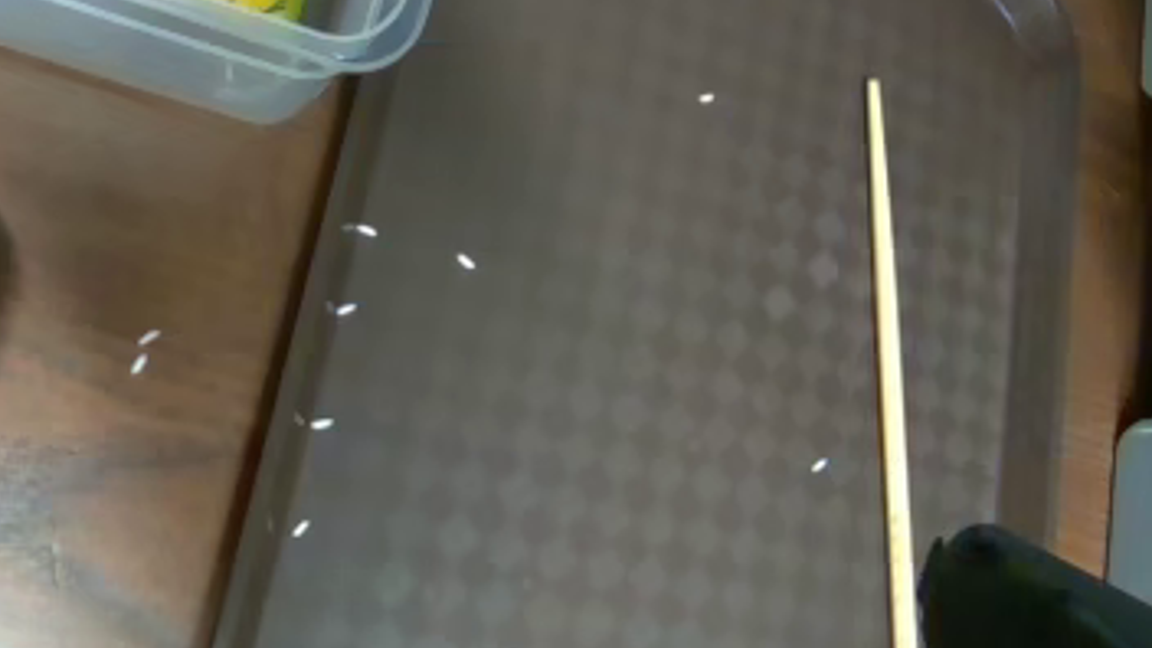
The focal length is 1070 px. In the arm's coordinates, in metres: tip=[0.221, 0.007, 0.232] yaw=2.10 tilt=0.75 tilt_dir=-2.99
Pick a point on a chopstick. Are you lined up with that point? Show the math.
Chopstick: at (872, 90)
Spot straight below the gripper: (160, 493)
Offset right in the picture ≈ 0.269 m
Offset up in the picture ≈ 0.158 m
Picture right, in the arm's axes = (cos(yaw), sin(yaw)) = (cos(2.10), sin(2.10)) = (-0.505, 0.863)
Picture up, in the arm's axes = (-sin(yaw), cos(yaw)) = (-0.863, -0.505)
Move = offset right × picture right + offset up × picture up = 0.269 × (-0.505, 0.863) + 0.158 × (-0.863, -0.505) = (-0.272, 0.152) m
Target = tip + move = (0.221, 0.007) + (-0.272, 0.152) = (-0.051, 0.159) m
Length of the move = √((-0.272)² + 0.152²) = 0.312 m
Lined up (within 0.02 m)? 0.312 ≥ 0.02, so no
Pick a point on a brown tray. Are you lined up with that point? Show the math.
Brown tray: at (567, 407)
Spot straight below the gripper: (160, 493)
Offset right in the picture ≈ 0.133 m
Offset up in the picture ≈ 0.029 m
Picture right, in the arm's axes = (cos(yaw), sin(yaw)) = (cos(2.10), sin(2.10)) = (-0.505, 0.863)
Picture up, in the arm's axes = (-sin(yaw), cos(yaw)) = (-0.863, -0.505)
Move = offset right × picture right + offset up × picture up = 0.133 × (-0.505, 0.863) + 0.029 × (-0.863, -0.505) = (-0.092, 0.100) m
Target = tip + move = (0.221, 0.007) + (-0.092, 0.100) = (0.129, 0.107) m
Length of the move = √((-0.092)² + 0.100²) = 0.136 m
Lined up (within 0.02 m)? 0.136 ≥ 0.02, so no
